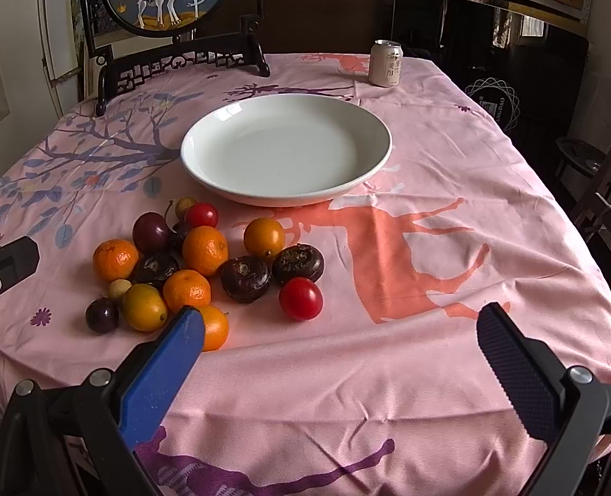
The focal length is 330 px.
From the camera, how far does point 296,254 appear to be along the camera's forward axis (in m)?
0.26

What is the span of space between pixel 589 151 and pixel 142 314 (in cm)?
164.3

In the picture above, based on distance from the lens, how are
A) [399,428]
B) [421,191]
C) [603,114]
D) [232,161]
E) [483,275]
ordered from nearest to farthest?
1. [399,428]
2. [483,275]
3. [421,191]
4. [232,161]
5. [603,114]

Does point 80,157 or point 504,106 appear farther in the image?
point 504,106

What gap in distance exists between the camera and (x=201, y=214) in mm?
297

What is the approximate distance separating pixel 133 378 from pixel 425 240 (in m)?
0.28

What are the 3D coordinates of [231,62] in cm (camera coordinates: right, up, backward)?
(-18.3, 41.9, -65.5)

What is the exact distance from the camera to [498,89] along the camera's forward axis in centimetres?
109.8

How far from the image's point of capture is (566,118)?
108.9cm

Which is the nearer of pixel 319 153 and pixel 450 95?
pixel 319 153

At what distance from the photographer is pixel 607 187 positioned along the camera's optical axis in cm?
87.0

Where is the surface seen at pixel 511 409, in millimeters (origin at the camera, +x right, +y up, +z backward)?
(136, -116, -172)

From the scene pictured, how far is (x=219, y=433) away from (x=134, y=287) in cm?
12.5

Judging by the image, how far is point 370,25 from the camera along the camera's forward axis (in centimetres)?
106.7

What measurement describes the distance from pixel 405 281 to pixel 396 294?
0.02 m

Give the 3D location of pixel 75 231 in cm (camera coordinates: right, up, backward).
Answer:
(-26.8, 1.0, -31.0)

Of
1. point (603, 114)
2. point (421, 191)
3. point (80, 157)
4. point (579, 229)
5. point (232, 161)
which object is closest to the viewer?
point (421, 191)

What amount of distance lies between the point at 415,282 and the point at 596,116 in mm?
1581

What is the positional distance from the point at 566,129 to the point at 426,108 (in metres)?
1.25

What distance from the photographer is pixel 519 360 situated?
0.238 feet

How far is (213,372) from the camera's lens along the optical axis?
8.16 inches

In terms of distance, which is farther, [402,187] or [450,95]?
[450,95]

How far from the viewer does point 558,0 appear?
31.50 inches
